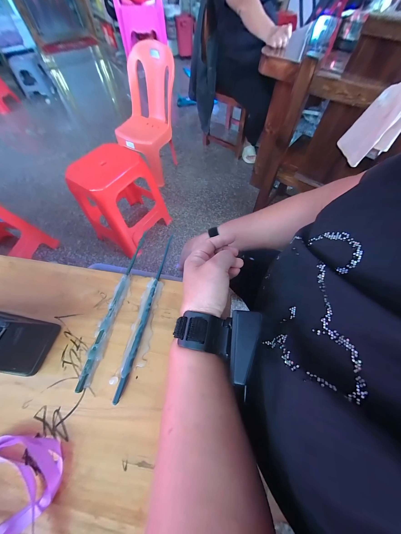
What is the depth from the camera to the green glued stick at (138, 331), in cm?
25.4
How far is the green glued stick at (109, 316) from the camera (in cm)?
25.9
